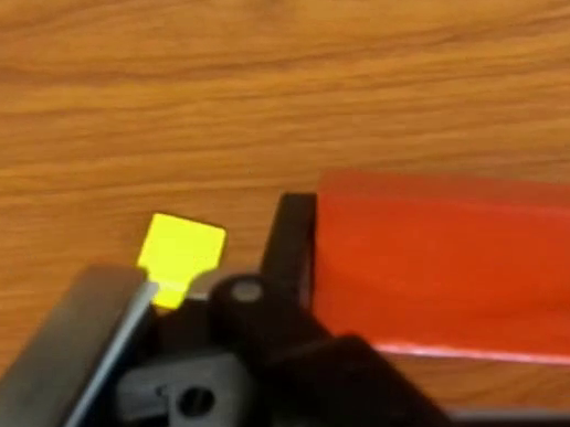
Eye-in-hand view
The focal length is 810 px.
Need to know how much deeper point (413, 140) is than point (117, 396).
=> 0.205 metres.
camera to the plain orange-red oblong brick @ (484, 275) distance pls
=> 0.145 metres.
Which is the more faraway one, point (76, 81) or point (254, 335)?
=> Point (76, 81).
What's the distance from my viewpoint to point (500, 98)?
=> 0.305 metres.
